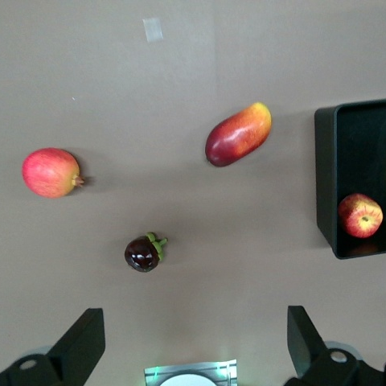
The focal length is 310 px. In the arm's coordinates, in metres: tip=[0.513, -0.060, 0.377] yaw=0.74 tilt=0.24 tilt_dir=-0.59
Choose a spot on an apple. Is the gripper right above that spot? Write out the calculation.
Apple: pixel (360, 215)
Where the gripper would land: (197, 162)
Error right in the picture ≈ 0.266 m
Error up in the picture ≈ -0.084 m
Picture right, in the arm's axes = (cos(yaw), sin(yaw)) = (cos(0.74), sin(0.74)) = (0.738, 0.674)
Picture up, in the arm's axes = (-sin(yaw), cos(yaw)) = (-0.674, 0.738)
Move = error right × picture right + error up × picture up = 0.266 × (0.738, 0.674) + (-0.084) × (-0.674, 0.738) = (0.253, 0.117) m
Target = tip + move = (0.513, -0.060) + (0.253, 0.117) = (0.766, 0.057) m
Distance to move = √(0.253² + 0.117²) = 0.279 m
Lined up (within 0.02 m)? 0.279 ≥ 0.02, so no
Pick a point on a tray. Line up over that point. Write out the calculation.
Tray: pixel (327, 186)
Where the gripper would land: (197, 162)
Error right in the picture ≈ 0.205 m
Error up in the picture ≈ -0.033 m
Picture right, in the arm's axes = (cos(yaw), sin(yaw)) = (cos(0.74), sin(0.74)) = (0.738, 0.674)
Picture up, in the arm's axes = (-sin(yaw), cos(yaw)) = (-0.674, 0.738)
Move = error right × picture right + error up × picture up = 0.205 × (0.738, 0.674) + (-0.033) × (-0.674, 0.738) = (0.174, 0.114) m
Target = tip + move = (0.513, -0.060) + (0.174, 0.114) = (0.687, 0.054) m
Distance to move = √(0.174² + 0.114²) = 0.208 m
Lined up to begin with (within 0.02 m)? 0.208 ≥ 0.02, so no
